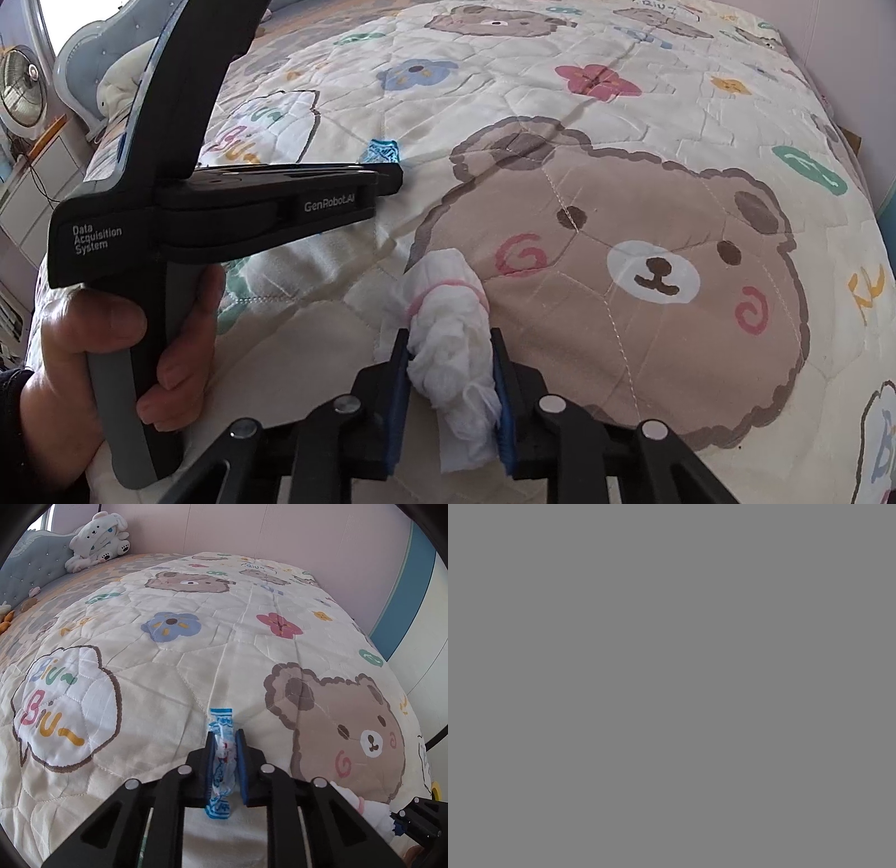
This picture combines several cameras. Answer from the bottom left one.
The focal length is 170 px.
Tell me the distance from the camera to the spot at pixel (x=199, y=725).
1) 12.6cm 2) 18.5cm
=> 1)
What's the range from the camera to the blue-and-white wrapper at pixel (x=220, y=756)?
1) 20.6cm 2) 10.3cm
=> 2)
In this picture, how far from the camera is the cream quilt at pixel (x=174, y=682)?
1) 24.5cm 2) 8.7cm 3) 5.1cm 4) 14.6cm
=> 4)
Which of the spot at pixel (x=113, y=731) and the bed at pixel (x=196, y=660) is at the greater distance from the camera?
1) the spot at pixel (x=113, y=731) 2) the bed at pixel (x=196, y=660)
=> 2)
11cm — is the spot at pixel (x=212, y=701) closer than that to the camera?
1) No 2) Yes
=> 1)
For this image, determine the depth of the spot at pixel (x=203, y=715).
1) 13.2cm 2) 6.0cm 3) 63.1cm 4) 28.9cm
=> 1)
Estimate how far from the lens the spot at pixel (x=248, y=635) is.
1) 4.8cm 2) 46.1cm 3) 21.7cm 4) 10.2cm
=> 3)
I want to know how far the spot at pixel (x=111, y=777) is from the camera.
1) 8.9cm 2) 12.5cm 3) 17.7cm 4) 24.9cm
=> 1)
